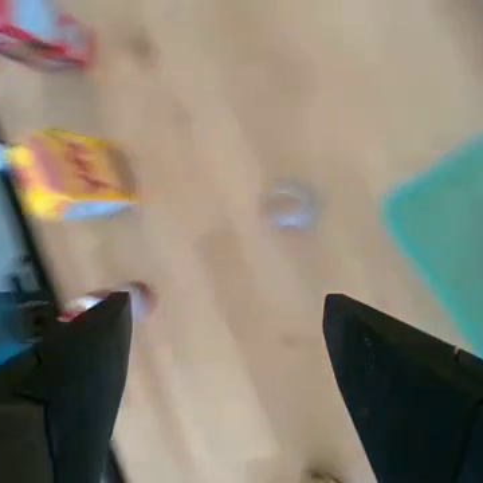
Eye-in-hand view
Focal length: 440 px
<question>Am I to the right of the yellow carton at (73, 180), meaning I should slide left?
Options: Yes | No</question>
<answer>Yes</answer>
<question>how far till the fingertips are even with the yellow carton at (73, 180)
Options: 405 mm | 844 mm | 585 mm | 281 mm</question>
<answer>281 mm</answer>
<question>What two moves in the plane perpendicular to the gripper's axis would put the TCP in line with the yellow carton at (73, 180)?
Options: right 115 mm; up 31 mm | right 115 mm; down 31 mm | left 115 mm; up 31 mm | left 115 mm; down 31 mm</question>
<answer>left 115 mm; down 31 mm</answer>
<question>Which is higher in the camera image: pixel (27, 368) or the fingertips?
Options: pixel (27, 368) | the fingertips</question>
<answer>the fingertips</answer>
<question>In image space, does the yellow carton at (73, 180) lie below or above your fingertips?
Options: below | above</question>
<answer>above</answer>
